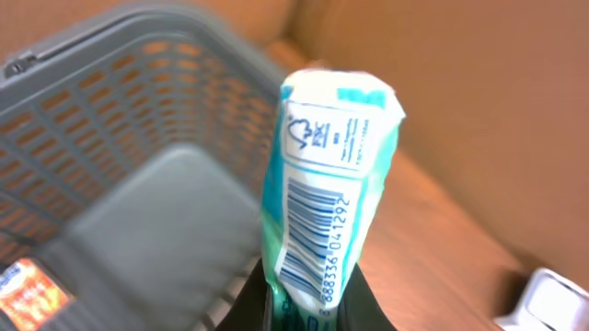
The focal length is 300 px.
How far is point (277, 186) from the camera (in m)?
0.063
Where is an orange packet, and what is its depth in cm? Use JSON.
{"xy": [33, 298], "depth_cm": 35.9}
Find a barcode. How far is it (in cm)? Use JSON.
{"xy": [311, 200], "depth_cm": 5.9}
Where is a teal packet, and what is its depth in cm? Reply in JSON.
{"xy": [340, 116], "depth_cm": 5.5}
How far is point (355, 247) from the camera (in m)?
0.064
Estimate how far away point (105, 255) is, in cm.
41.8
